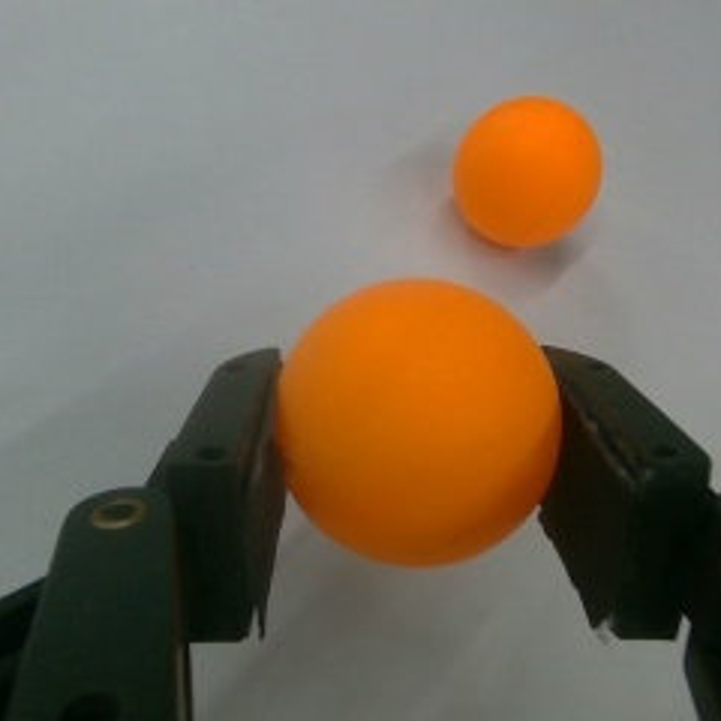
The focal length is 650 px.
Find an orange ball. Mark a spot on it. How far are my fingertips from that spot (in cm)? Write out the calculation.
Where the fingertips would meet: at (401, 404), depth ≈ 11.4 cm
Orange ball: at (419, 428), depth ≈ 6.7 cm
Ahead = object depth − fingertip depth = 6.7 − 11.4 = -4.7 cm
Right of the fingertips ≈ -0.2 cm
Down from the fingertips ≈ -0.1 cm
Straight-line distance = √(ahead² + right² + down²) = √((-4.7)² + (-0.2)² + (-0.1)²) = 4.7 cm
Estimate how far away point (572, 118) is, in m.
0.166
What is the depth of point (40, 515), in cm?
13.3
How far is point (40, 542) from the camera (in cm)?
13.0
